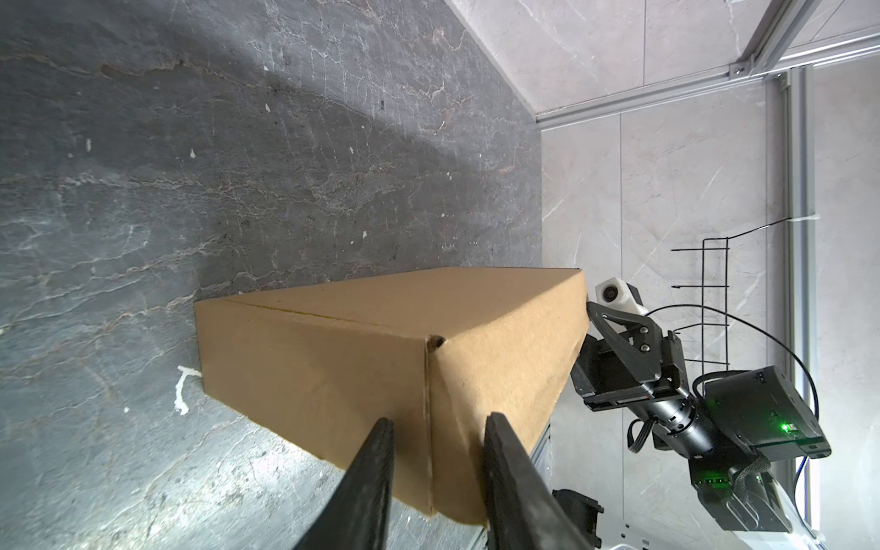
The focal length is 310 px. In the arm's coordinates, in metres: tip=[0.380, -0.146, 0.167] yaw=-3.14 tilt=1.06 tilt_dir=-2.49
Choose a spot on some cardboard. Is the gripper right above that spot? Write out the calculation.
Cardboard: at (432, 348)
Going straight down, the gripper lands at: (436, 439)
Offset right in the image ≈ -0.012 m
Offset up in the image ≈ 0.028 m
Image right, in the arm's axes = (cos(yaw), sin(yaw)) = (cos(-3.14), sin(-3.14)) = (-1.000, -0.002)
Image up, in the arm's axes = (-sin(yaw), cos(yaw)) = (0.002, -1.000)
Move = offset right × image right + offset up × image up = -0.012 × (-1.000, -0.002) + 0.028 × (0.002, -1.000) = (0.012, -0.028) m
Target = tip + move = (0.380, -0.146) + (0.012, -0.028) = (0.392, -0.174) m
Distance to move = √(0.012² + (-0.028)²) = 0.030 m
Lined up (within 0.02 m)? 0.030 ≥ 0.02, so no
